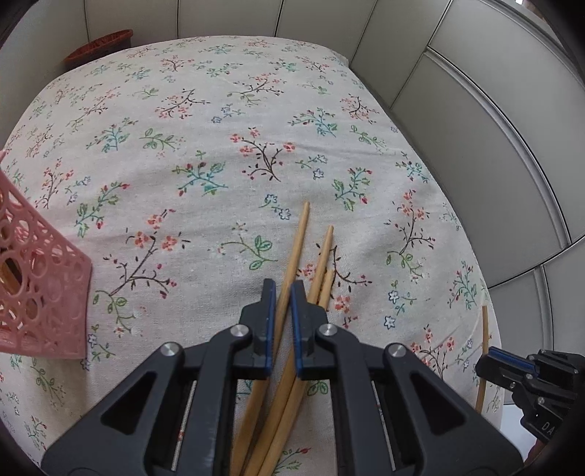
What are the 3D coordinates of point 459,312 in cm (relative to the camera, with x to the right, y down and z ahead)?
(15.0, 7.0, 13.8)

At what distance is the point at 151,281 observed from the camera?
11.3cm

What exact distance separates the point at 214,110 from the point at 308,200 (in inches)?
4.92

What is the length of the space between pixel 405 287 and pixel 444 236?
7.6cm

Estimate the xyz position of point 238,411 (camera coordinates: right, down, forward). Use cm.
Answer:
(-2.3, 9.6, 9.0)

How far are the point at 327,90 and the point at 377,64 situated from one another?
2.547 ft

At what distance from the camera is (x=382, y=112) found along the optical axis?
24.0 cm

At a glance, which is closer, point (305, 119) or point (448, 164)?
point (305, 119)

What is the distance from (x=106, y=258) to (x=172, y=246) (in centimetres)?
4.9

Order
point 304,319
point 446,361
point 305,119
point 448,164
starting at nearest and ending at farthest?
point 304,319, point 446,361, point 305,119, point 448,164

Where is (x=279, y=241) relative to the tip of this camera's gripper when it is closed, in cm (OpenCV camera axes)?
(-0.1, -2.8, 0.9)

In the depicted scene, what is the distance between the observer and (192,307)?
11.3 cm

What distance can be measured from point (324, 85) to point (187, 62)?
0.19 meters

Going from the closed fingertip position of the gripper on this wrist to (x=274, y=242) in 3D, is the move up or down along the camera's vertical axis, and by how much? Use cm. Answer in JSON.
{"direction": "up", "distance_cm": 2.7}

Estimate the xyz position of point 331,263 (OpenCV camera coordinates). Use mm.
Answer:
(31, 20, 138)

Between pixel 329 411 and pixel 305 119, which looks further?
pixel 305 119

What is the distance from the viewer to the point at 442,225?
17.3 cm

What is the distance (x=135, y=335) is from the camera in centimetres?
9.7

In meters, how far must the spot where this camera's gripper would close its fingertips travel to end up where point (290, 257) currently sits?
0.02

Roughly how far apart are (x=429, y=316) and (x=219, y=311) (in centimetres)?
14.5

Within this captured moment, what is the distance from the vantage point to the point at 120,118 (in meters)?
0.16

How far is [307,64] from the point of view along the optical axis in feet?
0.85

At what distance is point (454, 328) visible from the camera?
5.13 inches

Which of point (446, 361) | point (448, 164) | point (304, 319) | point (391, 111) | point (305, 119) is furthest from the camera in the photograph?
point (391, 111)

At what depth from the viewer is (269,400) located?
0.10 metres

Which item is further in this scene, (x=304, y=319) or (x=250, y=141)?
(x=250, y=141)

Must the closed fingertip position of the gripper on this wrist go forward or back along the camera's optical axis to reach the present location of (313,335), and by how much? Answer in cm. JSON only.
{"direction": "back", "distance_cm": 5.4}
